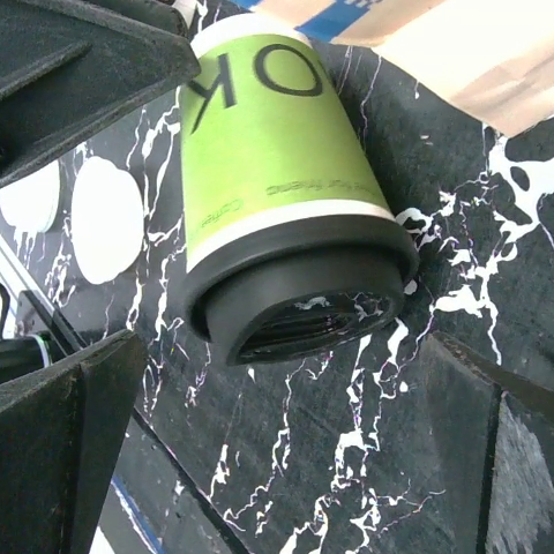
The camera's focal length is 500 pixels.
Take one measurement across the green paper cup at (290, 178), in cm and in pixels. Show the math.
True span ≈ 7.0 cm
Endpoints: (186, 232), (359, 144)
Span in pixels = sqrt((359 - 186)^2 + (232 - 144)^2) = 194 px
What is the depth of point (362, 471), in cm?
22.8
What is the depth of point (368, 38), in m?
0.114
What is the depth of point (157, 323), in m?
0.347
